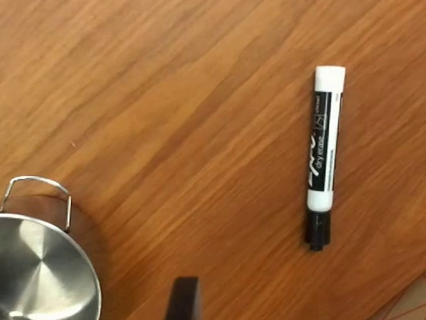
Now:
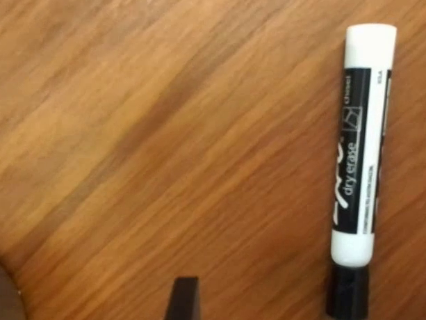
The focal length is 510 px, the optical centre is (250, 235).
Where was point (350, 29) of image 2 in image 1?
[318, 68]
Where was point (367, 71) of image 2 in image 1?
[329, 93]
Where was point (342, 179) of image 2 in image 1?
[314, 158]
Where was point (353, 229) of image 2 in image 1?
[321, 189]
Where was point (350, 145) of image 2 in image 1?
[319, 137]
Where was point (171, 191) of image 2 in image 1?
[206, 168]
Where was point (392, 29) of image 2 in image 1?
[342, 69]
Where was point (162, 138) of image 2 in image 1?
[200, 134]
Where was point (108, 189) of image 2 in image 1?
[164, 168]
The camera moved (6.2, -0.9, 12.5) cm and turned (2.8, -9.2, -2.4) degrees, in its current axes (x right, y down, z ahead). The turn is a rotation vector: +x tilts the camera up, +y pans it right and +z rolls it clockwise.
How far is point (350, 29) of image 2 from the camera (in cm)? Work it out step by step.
Match in image 1: (318, 68)
Lens distortion: small
Without the rotation = (318, 68) rotated by (-2.8, 9.2, 2.4) degrees = (409, 95)
Disparity in y = 95 - 29 = 66 px
Pixels from centre = 95 - 235 = -140 px
Depth = (focal length * move down - pixels from centre * move ahead) / disparity = (510 * (-0.9) - (-140) * 12.5) / 66 = (-459 - (-1750)) / 66 = 1291 / 66 = 19.6 cm
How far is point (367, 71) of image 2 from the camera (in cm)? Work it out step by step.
Match in image 1: (329, 93)
Lens distortion: small
Without the rotation = (329, 93) rotated by (-2.8, 9.2, 2.4) degrees = (420, 120)
Disparity in x = 420 - 367 = 53 px
Pixels from centre = 420 - 250 = 170 px
Depth = (focal length * move right - pixels from centre * move ahead) / disparity = (510 * 6.2 - 170 * 12.5) / 53 = (3162 - 2125) / 53 = 1037 / 53 = 19.6 cm
